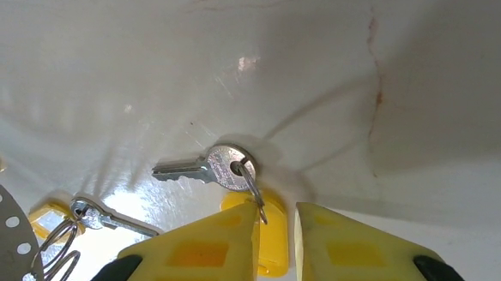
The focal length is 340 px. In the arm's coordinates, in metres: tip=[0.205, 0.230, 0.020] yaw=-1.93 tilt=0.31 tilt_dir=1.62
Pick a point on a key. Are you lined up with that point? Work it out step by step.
Key: pixel (218, 168)
Where the gripper would land: (286, 195)
Offset right in the image ~ -0.021 m
Offset up in the image ~ 0.006 m
Image right, in the arm's axes = (cos(yaw), sin(yaw)) = (cos(-1.93), sin(-1.93)) = (-0.352, -0.936)
Image up, in the arm's axes = (-sin(yaw), cos(yaw)) = (0.936, -0.352)
Move = offset right * image right + offset up * image up = -0.021 * (-0.352, -0.936) + 0.006 * (0.936, -0.352) = (0.013, 0.018) m
Goal = tip + move = (0.205, 0.230) + (0.013, 0.018) = (0.218, 0.248) m
Length of the move = sqrt(0.013**2 + 0.018**2) = 0.022 m
Lined up (within 0.02 m)? 0.022 >= 0.02, so no
